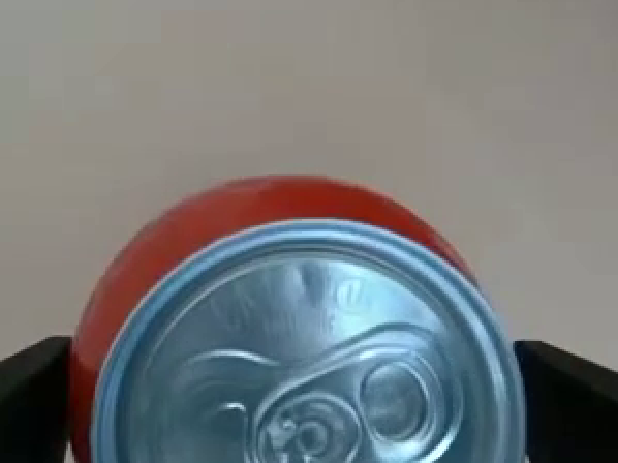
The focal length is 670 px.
Prompt: Looking from the camera, how much further away is the spot at (519,85) than the red can at (288,426)?
Response: 103 millimetres

Prompt: What distance separates the spot at (203,153) from the camera?
Response: 173 millimetres

Prompt: Give the depth of the spot at (598,247) relative to the camera.
Response: 195 millimetres

Prompt: Based on this photo, what's the distance between the red can at (288,426) and the spot at (519,85)?
Response: 136 millimetres

Prompt: How far away from the viewer does the spot at (455,304) sit?
Response: 91 millimetres

Prompt: Estimate how far from the lens the spot at (215,358) is.
Response: 86 millimetres

